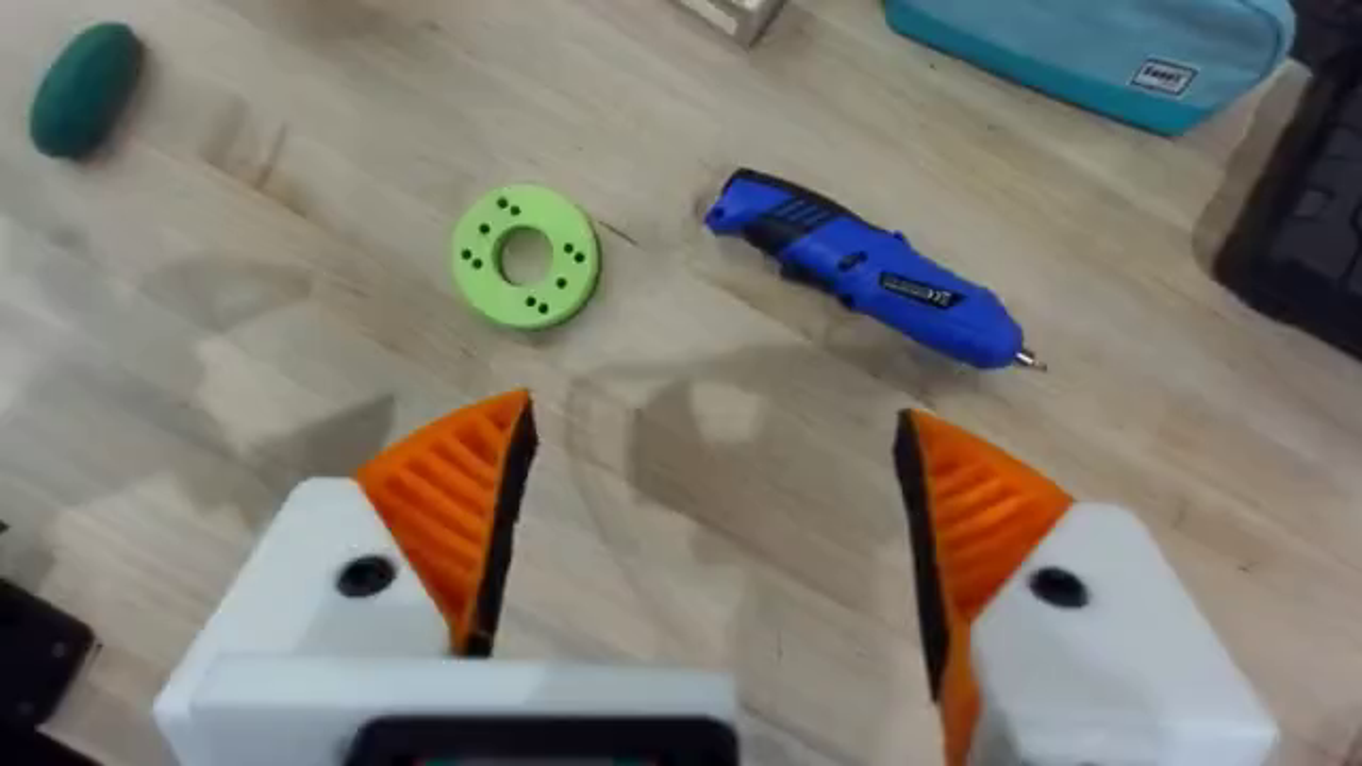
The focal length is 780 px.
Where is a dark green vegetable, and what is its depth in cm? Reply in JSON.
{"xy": [88, 90], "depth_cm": 46.5}
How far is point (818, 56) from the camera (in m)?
0.499
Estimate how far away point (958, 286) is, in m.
0.460
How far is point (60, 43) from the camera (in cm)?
49.1
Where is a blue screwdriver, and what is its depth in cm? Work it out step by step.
Location: (865, 269)
Edges: (720, 193), (1023, 344)
Apparent size = √((1023 - 720)² + (344 - 193)²) = 339 px
Real size ≈ 20.0 cm
Depth = focal length × real size / apparent size = 780 × 20.0 / 339 = 46.0 cm
